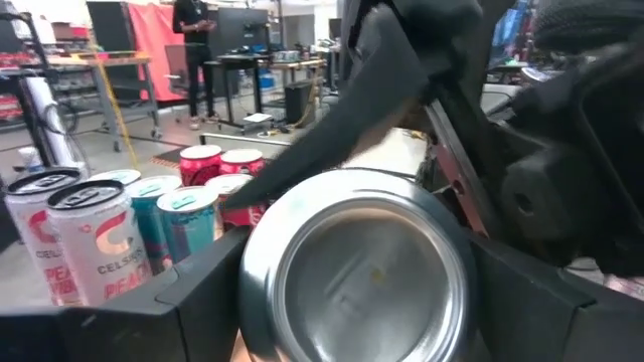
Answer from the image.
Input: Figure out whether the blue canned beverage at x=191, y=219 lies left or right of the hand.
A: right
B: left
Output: B
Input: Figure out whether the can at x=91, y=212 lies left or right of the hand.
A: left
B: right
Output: A
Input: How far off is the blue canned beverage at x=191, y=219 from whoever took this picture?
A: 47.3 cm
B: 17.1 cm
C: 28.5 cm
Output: C
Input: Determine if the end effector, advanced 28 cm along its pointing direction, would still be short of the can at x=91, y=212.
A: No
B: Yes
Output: A
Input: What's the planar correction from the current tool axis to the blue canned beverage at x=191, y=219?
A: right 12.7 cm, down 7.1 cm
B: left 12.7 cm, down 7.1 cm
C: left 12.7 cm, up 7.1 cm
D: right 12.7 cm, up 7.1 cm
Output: B
